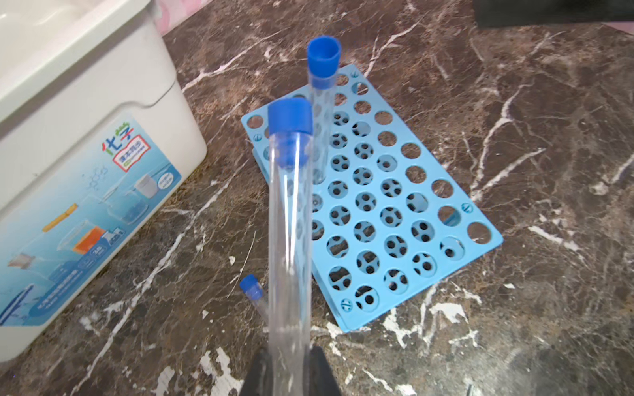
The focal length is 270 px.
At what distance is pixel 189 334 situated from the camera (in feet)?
0.745

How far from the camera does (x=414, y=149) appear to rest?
0.242m

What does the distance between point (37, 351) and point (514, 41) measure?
2.044 ft

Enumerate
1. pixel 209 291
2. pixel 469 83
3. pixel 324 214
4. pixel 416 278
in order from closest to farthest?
1. pixel 416 278
2. pixel 324 214
3. pixel 209 291
4. pixel 469 83

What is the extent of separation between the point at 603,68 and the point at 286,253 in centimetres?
45.3

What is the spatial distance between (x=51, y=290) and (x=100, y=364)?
0.247 feet

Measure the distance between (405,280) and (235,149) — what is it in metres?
0.227

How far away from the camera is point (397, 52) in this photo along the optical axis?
37.2 cm

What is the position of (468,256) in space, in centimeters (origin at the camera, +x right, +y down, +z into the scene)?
(10.5, 3.9, 19.9)

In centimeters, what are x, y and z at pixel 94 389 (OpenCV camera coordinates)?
(-19.7, 15.8, 20.8)

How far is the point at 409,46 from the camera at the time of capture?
376mm

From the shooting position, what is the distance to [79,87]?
15.4 cm

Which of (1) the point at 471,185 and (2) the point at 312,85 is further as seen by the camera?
(1) the point at 471,185

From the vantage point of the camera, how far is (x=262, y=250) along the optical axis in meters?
0.260

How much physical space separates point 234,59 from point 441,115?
28.3 cm

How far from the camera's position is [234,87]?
14.01 inches

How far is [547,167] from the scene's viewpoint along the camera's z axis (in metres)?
0.295

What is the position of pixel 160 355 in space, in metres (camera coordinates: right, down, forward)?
(-0.141, 0.133, 0.220)

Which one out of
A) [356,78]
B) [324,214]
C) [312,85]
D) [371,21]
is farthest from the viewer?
[371,21]

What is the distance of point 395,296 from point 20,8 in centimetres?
43.6

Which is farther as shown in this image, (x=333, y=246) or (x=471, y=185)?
(x=471, y=185)

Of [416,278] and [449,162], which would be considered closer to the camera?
[416,278]

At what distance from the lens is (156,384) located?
0.690 feet
